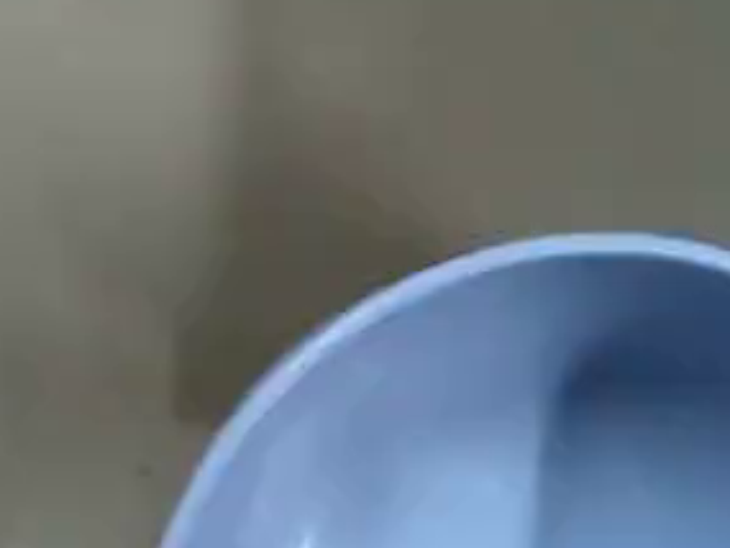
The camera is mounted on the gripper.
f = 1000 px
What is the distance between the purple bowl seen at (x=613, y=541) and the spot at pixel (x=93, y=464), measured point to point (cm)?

Somewhere around 9.8 centimetres.

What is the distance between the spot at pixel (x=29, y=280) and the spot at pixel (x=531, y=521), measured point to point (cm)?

Somewhere around 10.4 centimetres.

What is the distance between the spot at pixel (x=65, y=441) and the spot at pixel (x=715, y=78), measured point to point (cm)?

Somewhere around 14.4 centimetres.

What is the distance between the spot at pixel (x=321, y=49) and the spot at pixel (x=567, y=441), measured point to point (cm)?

Somewhere around 8.4 centimetres.

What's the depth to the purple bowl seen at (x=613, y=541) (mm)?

Maybe 185 millimetres.

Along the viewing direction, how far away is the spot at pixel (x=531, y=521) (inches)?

About 7.3 inches.

